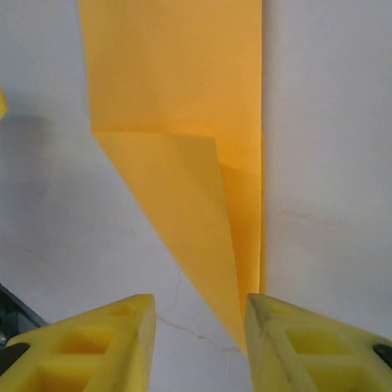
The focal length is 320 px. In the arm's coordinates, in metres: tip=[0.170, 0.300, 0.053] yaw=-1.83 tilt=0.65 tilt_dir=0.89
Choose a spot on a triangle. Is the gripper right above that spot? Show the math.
Triangle: pixel (174, 98)
Going straight down, the gripper lands at: (260, 262)
Offset right in the picture ≈ -0.041 m
Offset up in the picture ≈ 0.064 m
Picture right, in the arm's axes = (cos(yaw), sin(yaw)) = (cos(-1.83), sin(-1.83)) = (-0.256, -0.967)
Picture up, in the arm's axes = (-sin(yaw), cos(yaw)) = (0.967, -0.256)
Move = offset right × picture right + offset up × picture up = -0.041 × (-0.256, -0.967) + 0.064 × (0.967, -0.256) = (0.072, 0.023) m
Target = tip + move = (0.170, 0.300) + (0.072, 0.023) = (0.242, 0.323) m
Length of the move = √(0.072² + 0.023²) = 0.076 m
Lined up (within 0.02 m)? 0.076 ≥ 0.02, so no
